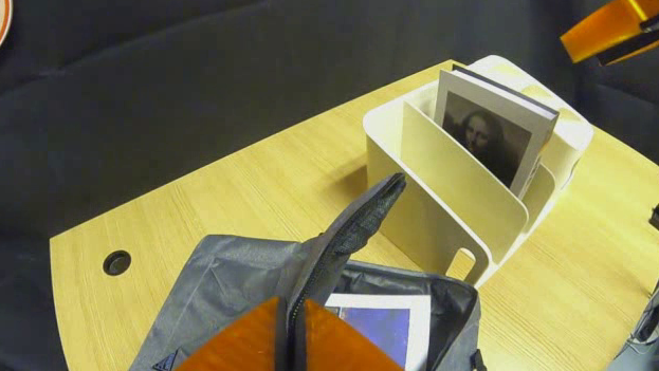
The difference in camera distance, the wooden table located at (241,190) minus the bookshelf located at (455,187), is 0.154 m.
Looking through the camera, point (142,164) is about 0.548 m away.
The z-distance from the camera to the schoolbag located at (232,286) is 0.433 m.
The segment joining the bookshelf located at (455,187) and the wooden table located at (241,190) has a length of 0.375 m.
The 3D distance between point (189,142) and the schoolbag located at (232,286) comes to 0.319 m.
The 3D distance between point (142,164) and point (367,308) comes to 0.471 m.
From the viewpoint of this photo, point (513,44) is 1.104 m away.
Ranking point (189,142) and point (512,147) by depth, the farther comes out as point (189,142).
